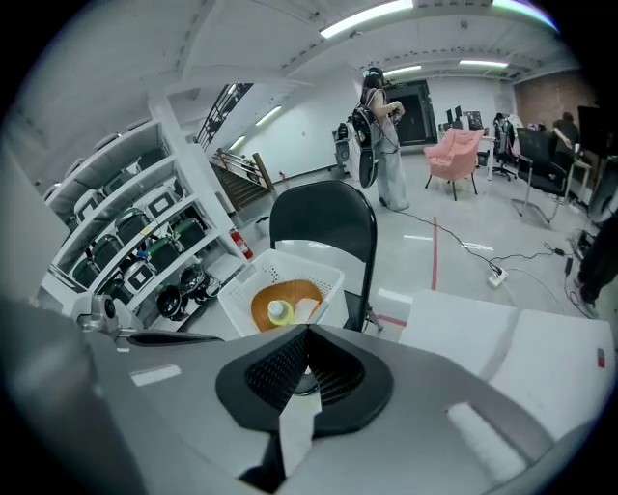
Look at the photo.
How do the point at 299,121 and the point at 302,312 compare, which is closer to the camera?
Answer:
The point at 302,312 is closer to the camera.
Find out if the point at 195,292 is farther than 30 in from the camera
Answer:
yes
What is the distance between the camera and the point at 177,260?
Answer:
About 42.8 in.
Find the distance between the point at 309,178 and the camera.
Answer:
Close to 157.3 in.
